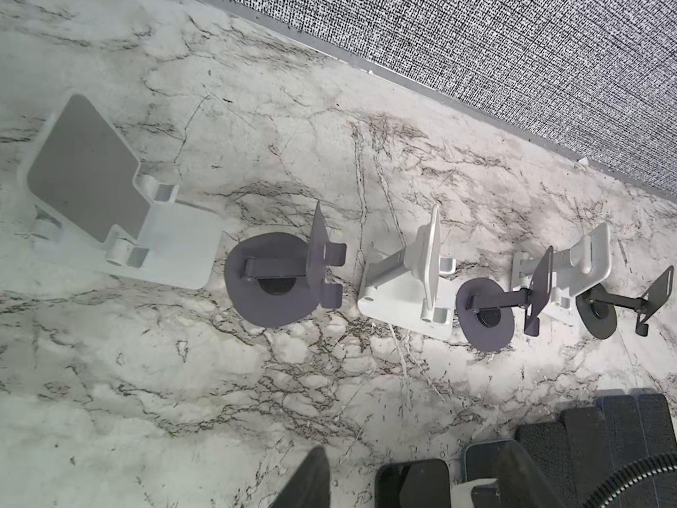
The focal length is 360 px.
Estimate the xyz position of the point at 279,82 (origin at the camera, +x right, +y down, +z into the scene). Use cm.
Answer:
(-5.9, -17.7, 42.3)

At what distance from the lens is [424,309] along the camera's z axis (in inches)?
12.80

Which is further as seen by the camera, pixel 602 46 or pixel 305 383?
pixel 602 46

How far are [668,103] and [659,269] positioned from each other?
0.860 feet

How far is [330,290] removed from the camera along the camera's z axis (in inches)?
12.66

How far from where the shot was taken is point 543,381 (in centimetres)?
39.1

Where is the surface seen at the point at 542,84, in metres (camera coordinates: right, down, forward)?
(0.312, -0.244, 0.499)

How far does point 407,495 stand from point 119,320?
0.880 ft

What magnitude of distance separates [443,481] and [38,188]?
35.1 cm

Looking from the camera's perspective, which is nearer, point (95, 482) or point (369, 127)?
point (95, 482)

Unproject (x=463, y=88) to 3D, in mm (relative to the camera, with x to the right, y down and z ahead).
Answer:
(195, -237, 525)

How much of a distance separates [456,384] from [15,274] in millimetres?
368

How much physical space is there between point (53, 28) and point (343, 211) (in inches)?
11.16

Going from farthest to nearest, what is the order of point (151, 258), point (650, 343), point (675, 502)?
1. point (650, 343)
2. point (675, 502)
3. point (151, 258)

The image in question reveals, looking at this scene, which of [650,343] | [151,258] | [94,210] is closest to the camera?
[94,210]

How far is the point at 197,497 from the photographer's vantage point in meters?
0.280

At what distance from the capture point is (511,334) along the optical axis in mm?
399

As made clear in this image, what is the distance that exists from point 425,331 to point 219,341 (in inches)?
7.55

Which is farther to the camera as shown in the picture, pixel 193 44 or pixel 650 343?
pixel 650 343

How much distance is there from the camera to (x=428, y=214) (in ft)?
1.392

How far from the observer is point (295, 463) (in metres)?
0.300

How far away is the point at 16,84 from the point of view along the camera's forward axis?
1.137 ft

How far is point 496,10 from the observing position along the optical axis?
1.401 feet
